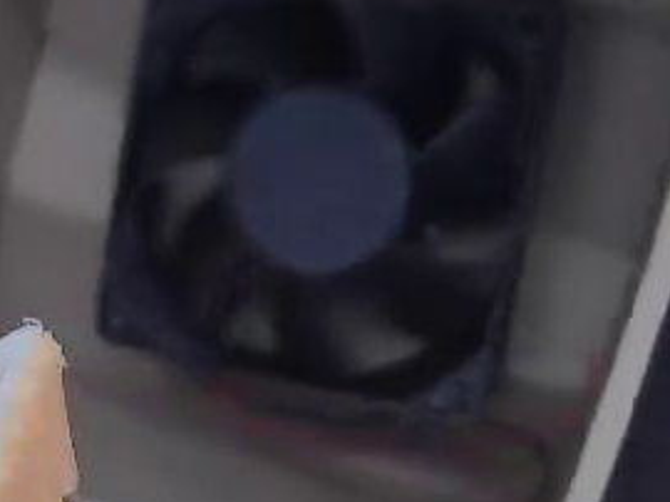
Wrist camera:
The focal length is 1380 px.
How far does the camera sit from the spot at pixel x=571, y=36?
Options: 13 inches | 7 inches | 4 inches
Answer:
13 inches
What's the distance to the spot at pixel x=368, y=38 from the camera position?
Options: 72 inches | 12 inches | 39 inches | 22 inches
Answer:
12 inches
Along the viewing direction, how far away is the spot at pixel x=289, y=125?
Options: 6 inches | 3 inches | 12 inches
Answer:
12 inches
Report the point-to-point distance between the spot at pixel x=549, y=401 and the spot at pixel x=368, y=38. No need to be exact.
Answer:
4 inches
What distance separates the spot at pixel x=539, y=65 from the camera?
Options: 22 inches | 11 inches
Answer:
11 inches
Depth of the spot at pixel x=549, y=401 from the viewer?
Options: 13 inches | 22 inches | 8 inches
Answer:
13 inches
